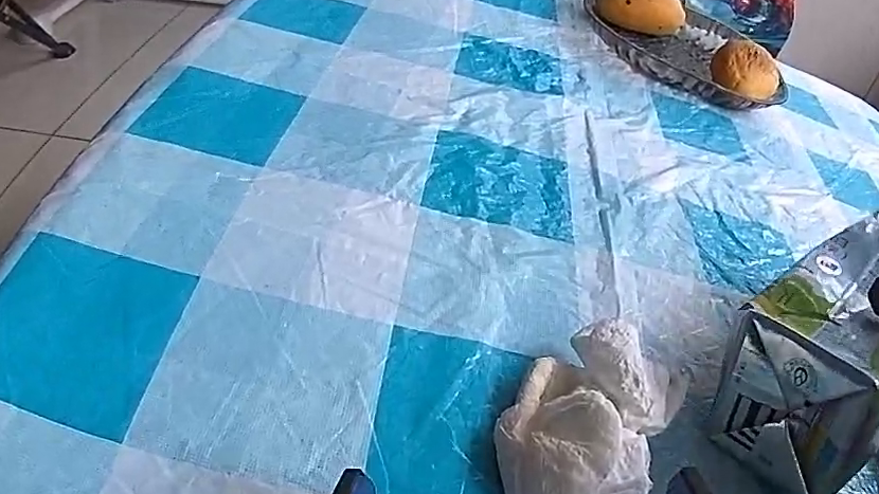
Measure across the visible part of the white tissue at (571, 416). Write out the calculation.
Actual span ≈ 3.4 cm
Edges: (515, 397), (647, 444)
Span in the image = sqrt((647 - 515)^2 + (444 - 397)^2) = 140 px
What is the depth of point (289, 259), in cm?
18.0
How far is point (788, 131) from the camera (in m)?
0.387
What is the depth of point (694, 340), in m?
0.213
